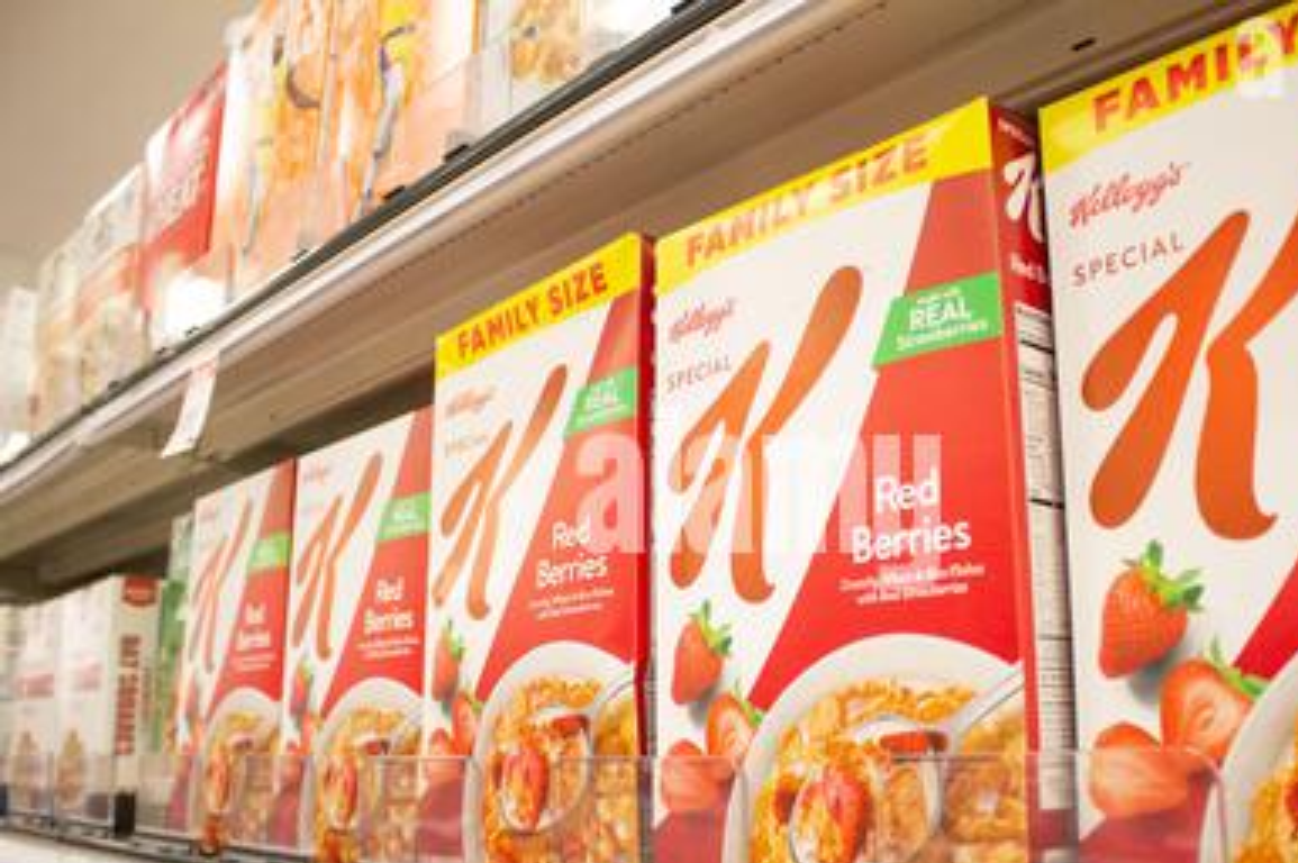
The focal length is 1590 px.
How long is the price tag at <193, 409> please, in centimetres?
7.5
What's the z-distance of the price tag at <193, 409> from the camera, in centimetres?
110.7
